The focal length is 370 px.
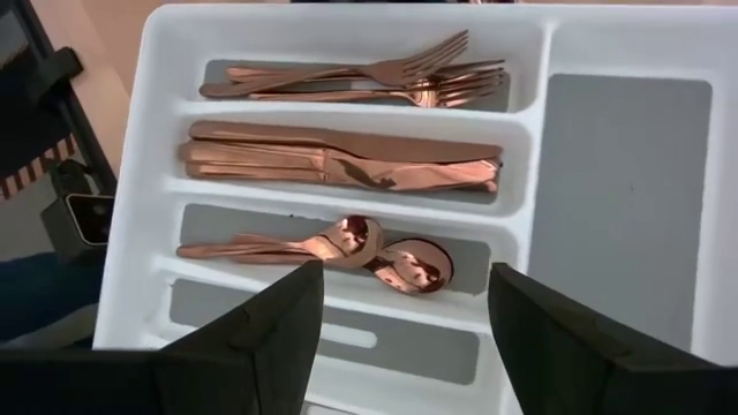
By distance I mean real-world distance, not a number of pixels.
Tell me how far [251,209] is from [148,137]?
87 millimetres

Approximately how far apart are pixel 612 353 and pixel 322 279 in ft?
0.214

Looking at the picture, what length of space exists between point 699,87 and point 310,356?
280 mm

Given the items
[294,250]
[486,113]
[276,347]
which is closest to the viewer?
[276,347]

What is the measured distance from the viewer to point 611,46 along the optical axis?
219 mm

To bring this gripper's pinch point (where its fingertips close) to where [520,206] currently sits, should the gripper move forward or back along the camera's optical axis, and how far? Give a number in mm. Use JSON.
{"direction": "forward", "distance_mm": 97}

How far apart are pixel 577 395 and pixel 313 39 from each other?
0.830 ft

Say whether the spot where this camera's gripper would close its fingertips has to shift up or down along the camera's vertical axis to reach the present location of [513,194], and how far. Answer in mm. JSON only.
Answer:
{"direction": "up", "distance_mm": 28}

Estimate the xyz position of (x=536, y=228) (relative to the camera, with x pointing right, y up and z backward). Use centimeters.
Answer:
(10.9, -1.2, -24.2)

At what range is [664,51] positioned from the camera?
0.215m

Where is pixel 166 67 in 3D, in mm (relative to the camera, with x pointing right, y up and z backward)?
(-146, 103, -267)

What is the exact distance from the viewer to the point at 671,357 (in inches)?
2.28

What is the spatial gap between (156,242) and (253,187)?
0.083 m

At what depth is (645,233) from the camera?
22.9 cm

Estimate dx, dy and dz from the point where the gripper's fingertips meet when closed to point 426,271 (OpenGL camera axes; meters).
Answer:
(0.025, -0.020, -0.122)

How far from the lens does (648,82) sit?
233mm

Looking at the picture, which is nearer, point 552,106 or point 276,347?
point 276,347

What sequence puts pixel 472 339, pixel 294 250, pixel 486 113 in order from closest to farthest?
pixel 486 113, pixel 472 339, pixel 294 250

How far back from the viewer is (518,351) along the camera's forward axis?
0.086m

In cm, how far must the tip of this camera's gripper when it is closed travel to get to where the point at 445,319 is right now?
11.6

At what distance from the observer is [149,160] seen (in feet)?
0.866

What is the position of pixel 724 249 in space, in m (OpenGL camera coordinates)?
(0.205, -0.023, -0.213)

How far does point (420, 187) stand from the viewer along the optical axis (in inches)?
9.79

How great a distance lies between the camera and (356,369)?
10.05 inches

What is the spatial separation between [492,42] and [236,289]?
243mm

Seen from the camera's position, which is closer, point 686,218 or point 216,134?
point 686,218

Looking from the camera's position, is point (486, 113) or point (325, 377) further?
point (325, 377)
